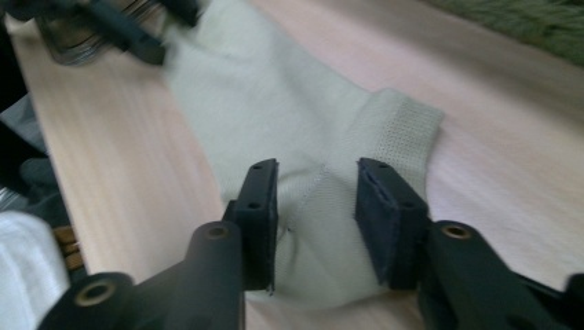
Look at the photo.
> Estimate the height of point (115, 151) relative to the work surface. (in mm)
Roughly 0 millimeters
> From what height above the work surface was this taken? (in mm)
Roughly 111 millimeters
